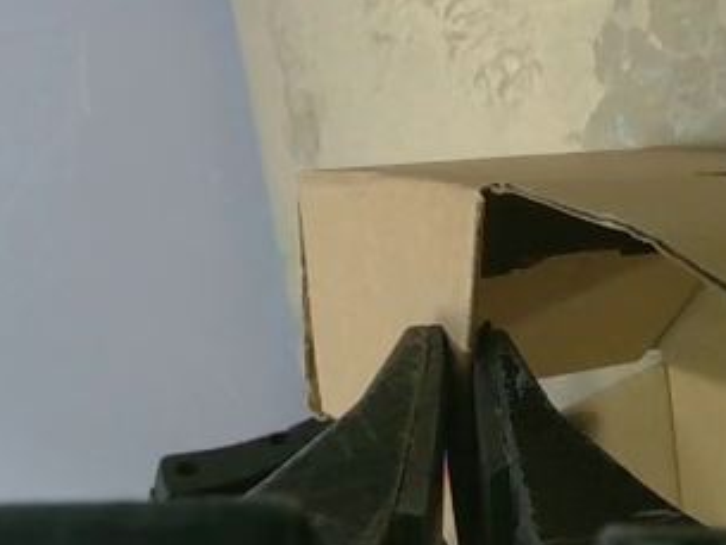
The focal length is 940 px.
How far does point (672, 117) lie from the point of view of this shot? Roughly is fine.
24 cm.
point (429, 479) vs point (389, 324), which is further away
Point (389, 324).
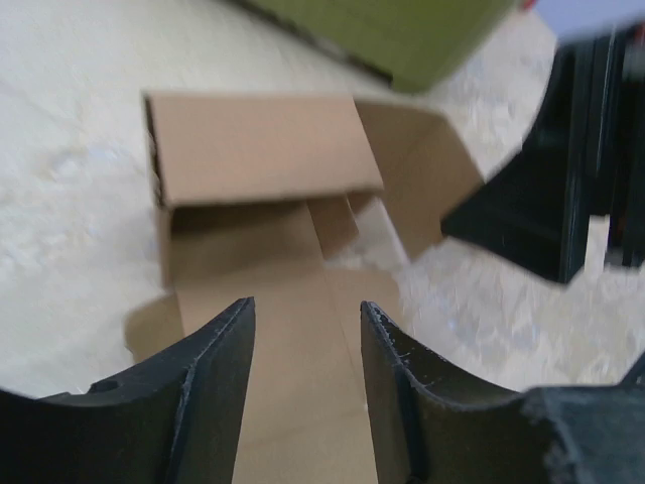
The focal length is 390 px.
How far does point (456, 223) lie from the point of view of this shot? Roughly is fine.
22 cm.
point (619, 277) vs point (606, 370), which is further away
Point (619, 277).
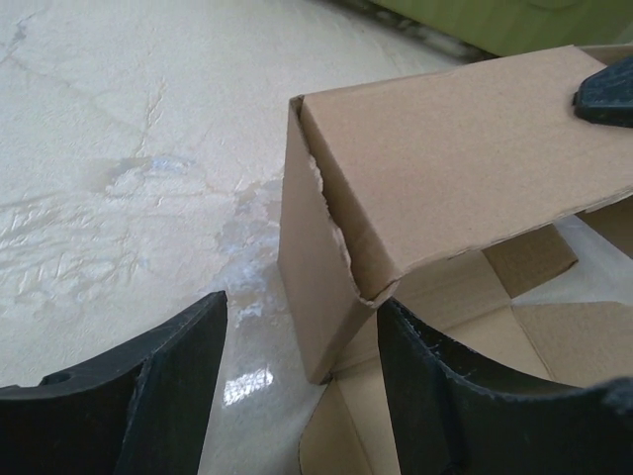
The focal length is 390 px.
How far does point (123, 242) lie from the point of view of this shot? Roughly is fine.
18 cm.
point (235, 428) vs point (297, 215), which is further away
Point (235, 428).
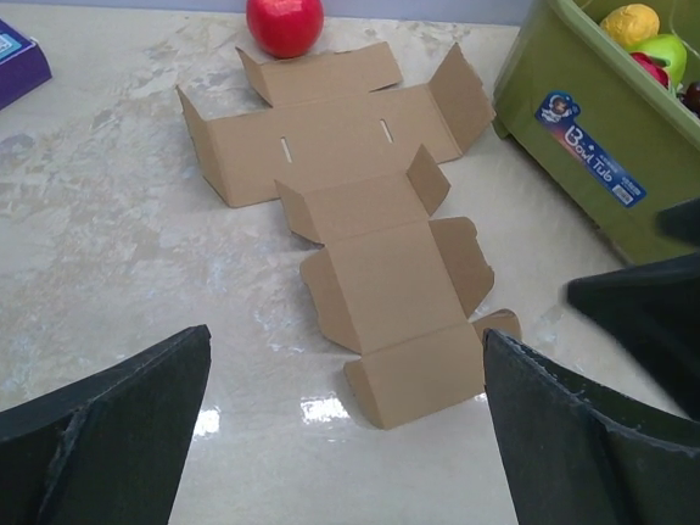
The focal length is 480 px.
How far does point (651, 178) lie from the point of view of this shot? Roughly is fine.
37 cm.
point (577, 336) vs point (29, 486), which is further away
Point (577, 336).
